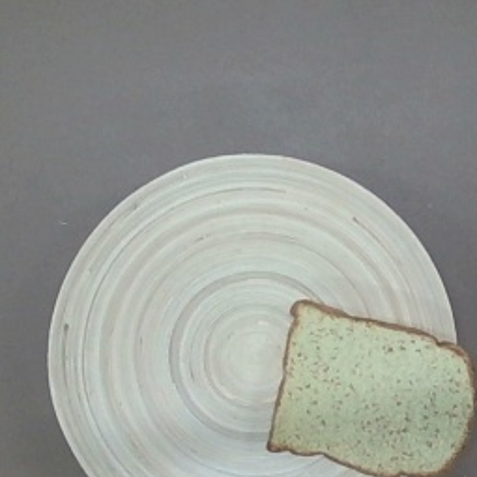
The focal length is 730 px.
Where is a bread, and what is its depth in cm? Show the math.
Location: (378, 399)
Edge pixels: (283, 374), (472, 420)
Apparent size = √((472 - 283)² + (420 - 374)²) = 195 px
Actual size ≈ 14.0 cm
Distance = focal length × actual size / apparent size = 730 × 14.0 / 195 = 52.4 cm
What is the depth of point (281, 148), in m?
0.550
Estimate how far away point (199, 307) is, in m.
0.554
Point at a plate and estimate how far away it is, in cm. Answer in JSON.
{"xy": [182, 287], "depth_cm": 55.0}
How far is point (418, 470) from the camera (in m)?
0.515
